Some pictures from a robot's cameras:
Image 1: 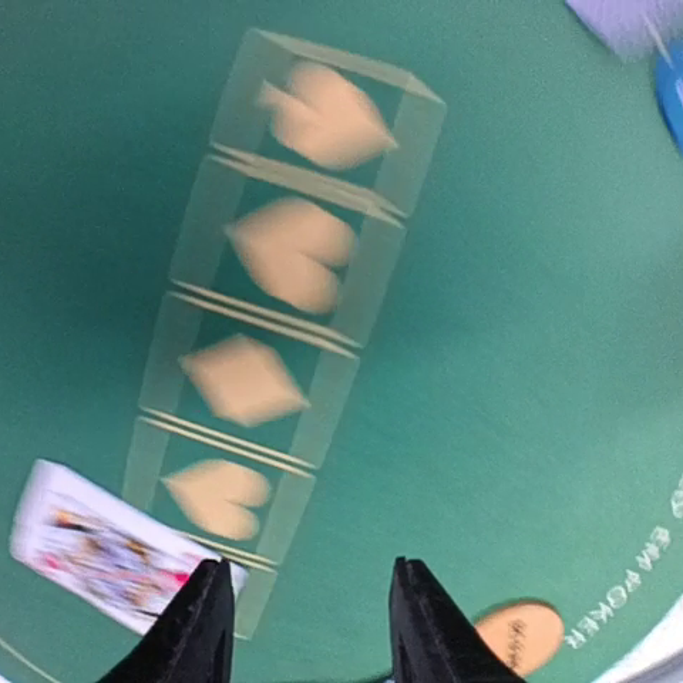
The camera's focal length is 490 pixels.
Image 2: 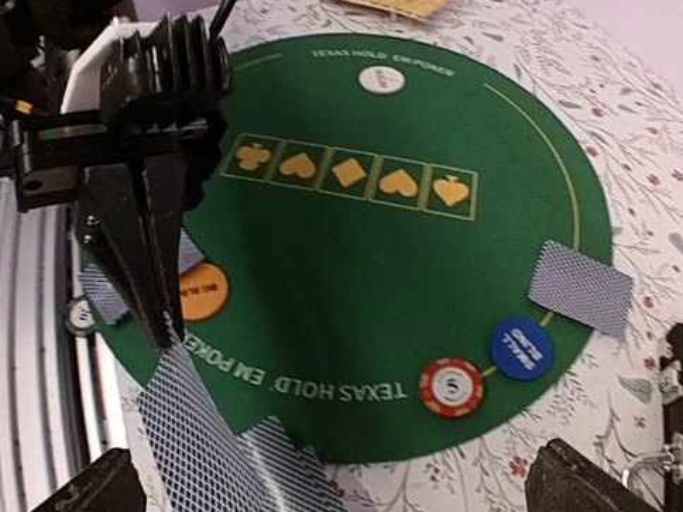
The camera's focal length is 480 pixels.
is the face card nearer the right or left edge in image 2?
right
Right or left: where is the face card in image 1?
left
